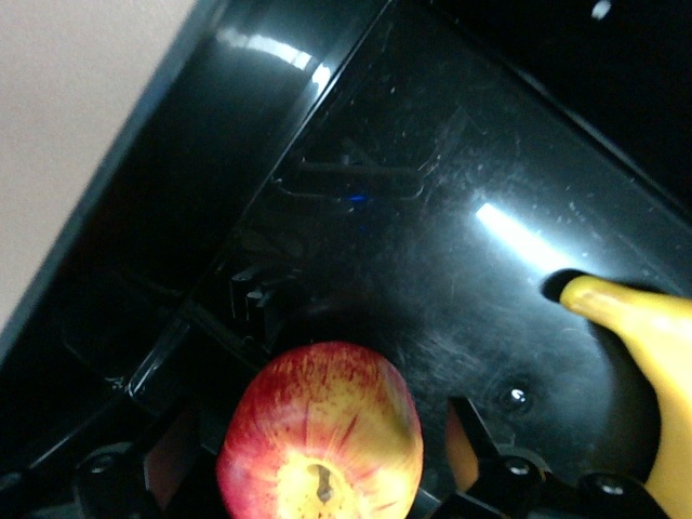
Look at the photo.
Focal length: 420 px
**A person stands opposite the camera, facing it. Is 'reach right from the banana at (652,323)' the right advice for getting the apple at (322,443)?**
Yes.

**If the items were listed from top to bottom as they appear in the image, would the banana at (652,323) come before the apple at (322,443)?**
Yes.

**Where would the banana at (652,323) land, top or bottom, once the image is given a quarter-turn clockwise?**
Bottom.

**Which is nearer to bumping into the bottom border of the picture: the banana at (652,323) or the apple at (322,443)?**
The apple.

